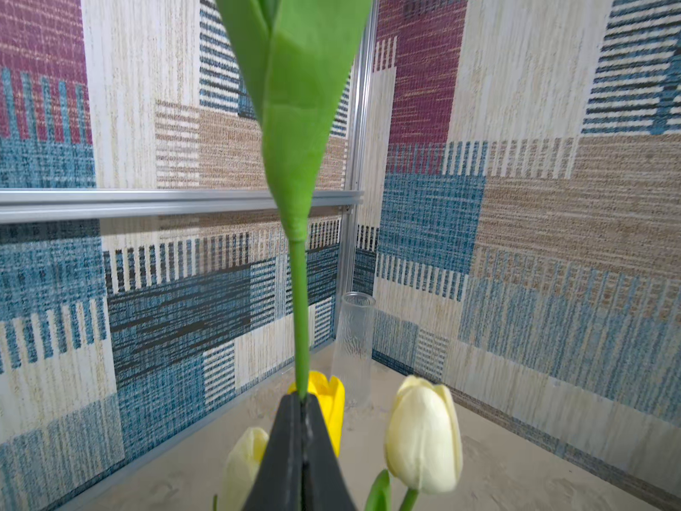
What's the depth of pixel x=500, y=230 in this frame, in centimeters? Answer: about 60.9 centimeters
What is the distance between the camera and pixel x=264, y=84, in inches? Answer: about 2.5 inches
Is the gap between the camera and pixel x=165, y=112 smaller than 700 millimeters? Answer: yes
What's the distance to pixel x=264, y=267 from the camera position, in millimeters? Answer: about 597 millimeters
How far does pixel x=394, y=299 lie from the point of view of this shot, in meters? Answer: about 0.772 meters
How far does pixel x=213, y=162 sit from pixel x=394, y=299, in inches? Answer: about 21.1 inches
